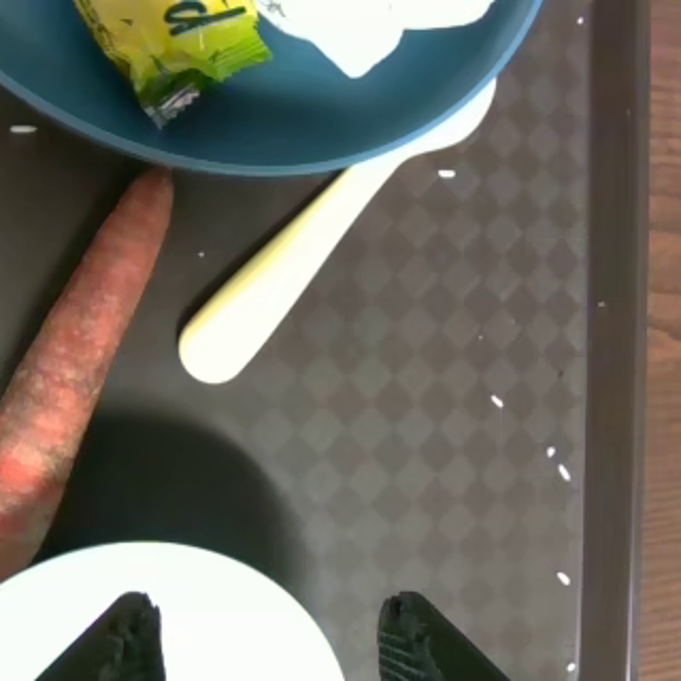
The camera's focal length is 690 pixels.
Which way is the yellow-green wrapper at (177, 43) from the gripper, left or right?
Easy: left.
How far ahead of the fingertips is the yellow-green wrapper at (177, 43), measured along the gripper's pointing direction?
About 152mm.
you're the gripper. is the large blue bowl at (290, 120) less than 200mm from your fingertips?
Yes
